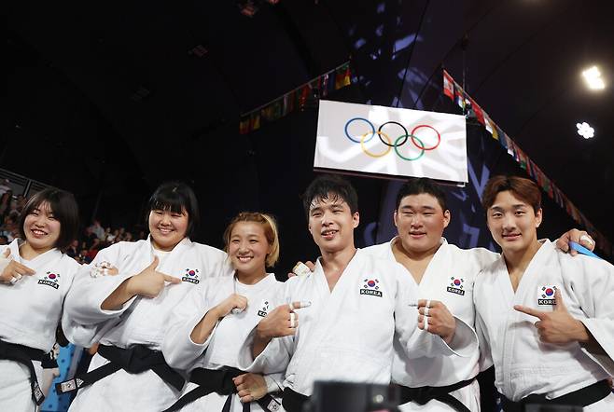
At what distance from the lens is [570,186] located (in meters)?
11.5

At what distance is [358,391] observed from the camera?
0.57 metres

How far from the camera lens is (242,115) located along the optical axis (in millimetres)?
8633

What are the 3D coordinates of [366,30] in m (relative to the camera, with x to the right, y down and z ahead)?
(1.10, -3.28, 7.65)

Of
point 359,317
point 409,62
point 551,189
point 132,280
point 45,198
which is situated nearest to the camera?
point 359,317

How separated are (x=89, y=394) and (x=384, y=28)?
23.7 feet

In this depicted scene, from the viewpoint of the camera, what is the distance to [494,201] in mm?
2139

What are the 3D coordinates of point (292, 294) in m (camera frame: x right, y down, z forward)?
(-0.07, 0.44, 2.03)

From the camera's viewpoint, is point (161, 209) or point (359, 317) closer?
point (359, 317)

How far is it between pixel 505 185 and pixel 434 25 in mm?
5965

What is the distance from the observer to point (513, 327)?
6.12ft

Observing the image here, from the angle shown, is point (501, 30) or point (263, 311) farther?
point (501, 30)

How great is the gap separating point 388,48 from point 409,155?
2.86 metres

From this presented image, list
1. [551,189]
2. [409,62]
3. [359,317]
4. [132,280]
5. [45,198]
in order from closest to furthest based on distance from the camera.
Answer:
[359,317] < [132,280] < [45,198] < [409,62] < [551,189]

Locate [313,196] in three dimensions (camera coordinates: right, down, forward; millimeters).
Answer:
(32, -51, 2145)

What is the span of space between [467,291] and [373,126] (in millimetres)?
3975

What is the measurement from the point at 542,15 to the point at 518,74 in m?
1.29

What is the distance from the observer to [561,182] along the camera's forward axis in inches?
452

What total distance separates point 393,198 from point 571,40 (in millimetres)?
4781

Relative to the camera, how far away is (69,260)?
2523 mm

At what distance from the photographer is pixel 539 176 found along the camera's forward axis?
9.56m

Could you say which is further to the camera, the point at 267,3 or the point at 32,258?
the point at 267,3

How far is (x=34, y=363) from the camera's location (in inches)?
89.0
